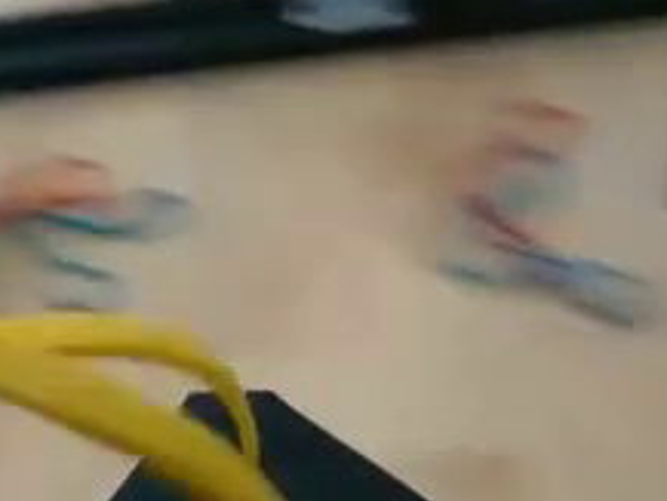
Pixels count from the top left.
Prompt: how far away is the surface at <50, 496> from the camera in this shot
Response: 34.0 centimetres

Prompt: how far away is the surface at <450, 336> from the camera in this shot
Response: 39.1 centimetres

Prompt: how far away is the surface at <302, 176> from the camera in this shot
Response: 47.9 centimetres

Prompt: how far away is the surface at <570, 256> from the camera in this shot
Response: 42.2 centimetres

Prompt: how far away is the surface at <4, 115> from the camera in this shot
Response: 55.2 centimetres

